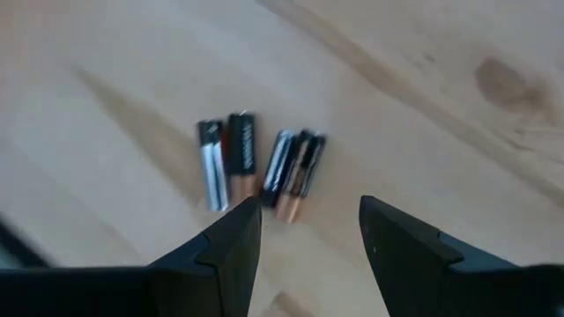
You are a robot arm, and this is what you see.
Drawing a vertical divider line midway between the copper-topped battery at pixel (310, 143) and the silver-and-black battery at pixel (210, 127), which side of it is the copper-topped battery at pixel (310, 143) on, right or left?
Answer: right
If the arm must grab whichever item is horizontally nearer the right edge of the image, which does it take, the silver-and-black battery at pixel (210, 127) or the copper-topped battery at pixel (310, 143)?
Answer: the copper-topped battery
